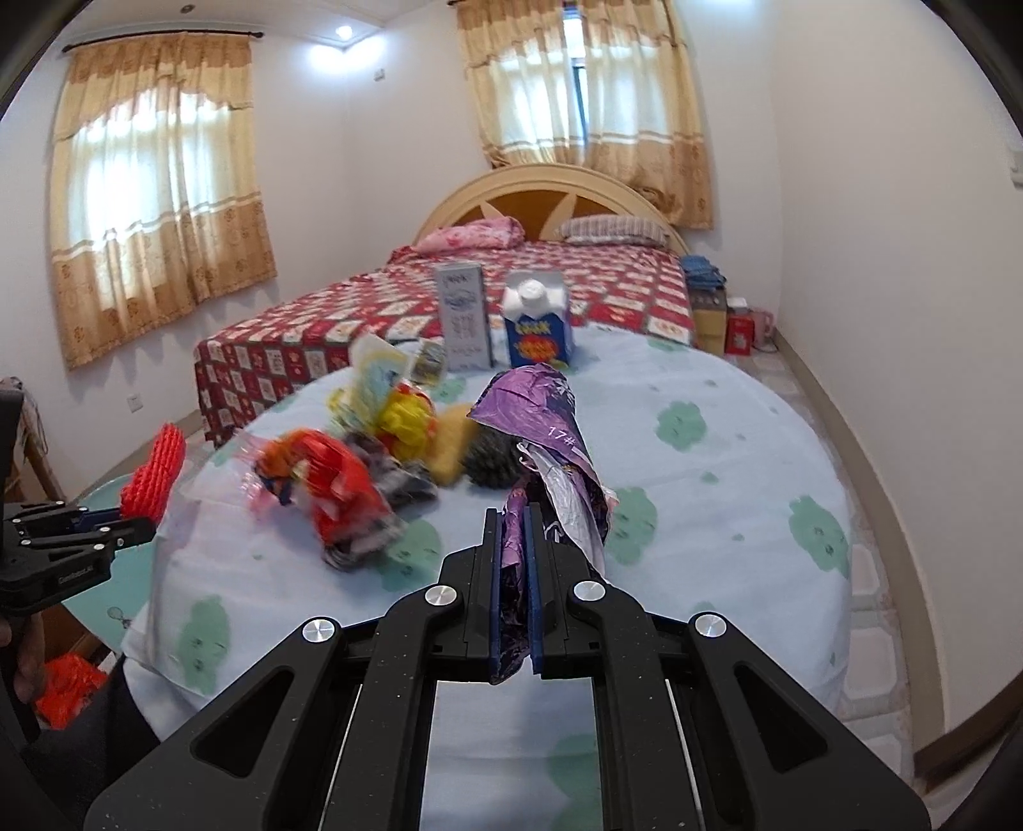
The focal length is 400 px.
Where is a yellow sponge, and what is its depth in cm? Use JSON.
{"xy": [451, 440], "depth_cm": 30.1}
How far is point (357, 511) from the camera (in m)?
0.20
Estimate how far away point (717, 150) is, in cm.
174.1
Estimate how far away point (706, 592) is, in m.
0.17
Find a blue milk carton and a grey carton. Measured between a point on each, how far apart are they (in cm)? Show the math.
Blue milk carton: pixel (535, 329), depth ≈ 44.2 cm
Grey carton: pixel (463, 326), depth ≈ 45.9 cm
Difference across the image ≈ 8.5 cm
Depth difference = 45.9 - 44.2 = 1.7 cm
Straight-line distance = √(difference across the image² + depth difference²) = √(8.5² + 1.7²) = 8.7 cm
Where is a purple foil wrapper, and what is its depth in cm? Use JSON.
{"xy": [544, 428], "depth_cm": 15.6}
